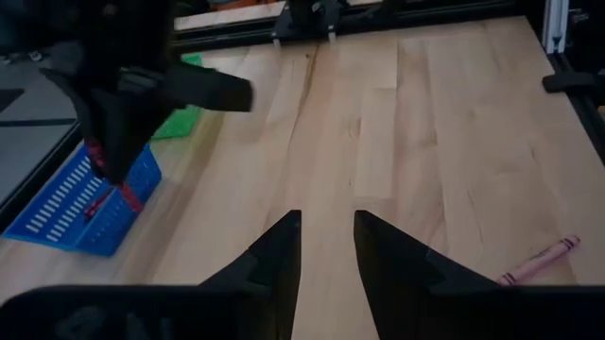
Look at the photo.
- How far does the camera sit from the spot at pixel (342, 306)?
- About 270 mm
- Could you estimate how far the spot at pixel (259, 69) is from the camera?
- About 549 mm
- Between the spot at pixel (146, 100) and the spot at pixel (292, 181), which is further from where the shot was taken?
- The spot at pixel (292, 181)
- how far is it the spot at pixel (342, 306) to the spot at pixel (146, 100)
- About 226 mm
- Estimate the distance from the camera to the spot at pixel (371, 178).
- About 350 mm
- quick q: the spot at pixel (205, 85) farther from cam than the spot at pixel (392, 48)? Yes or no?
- No
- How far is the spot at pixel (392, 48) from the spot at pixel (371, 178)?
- About 269 mm
